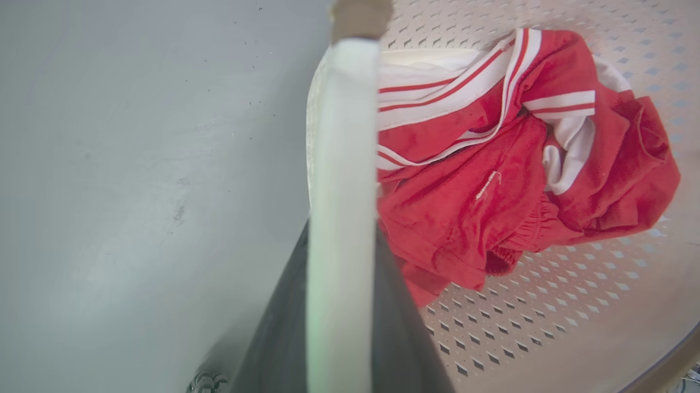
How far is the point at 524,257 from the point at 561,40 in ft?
0.652

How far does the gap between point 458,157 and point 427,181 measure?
0.100 ft

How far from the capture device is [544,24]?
19.4 cm

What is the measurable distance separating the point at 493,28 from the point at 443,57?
0.040 metres

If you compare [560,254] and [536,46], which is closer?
[536,46]

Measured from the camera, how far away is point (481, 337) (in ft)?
0.681

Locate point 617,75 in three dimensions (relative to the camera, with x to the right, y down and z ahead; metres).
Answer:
(0.227, -0.097, 0.216)

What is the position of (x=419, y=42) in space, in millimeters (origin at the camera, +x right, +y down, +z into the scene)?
(52, -110, 200)

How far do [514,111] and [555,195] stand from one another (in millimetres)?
75

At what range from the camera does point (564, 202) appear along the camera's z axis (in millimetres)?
200

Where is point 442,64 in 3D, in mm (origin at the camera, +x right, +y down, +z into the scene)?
(76, -101, 217)

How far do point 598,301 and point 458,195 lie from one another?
157 millimetres

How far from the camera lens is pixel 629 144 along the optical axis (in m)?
0.183

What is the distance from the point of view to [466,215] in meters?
0.209

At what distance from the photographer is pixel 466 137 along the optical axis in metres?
0.210

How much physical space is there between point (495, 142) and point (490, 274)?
0.412 feet

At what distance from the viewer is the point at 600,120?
18.0 cm

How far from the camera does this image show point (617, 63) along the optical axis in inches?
8.52

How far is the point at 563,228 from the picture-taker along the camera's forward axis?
8.23 inches

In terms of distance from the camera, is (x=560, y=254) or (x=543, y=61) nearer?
(x=543, y=61)
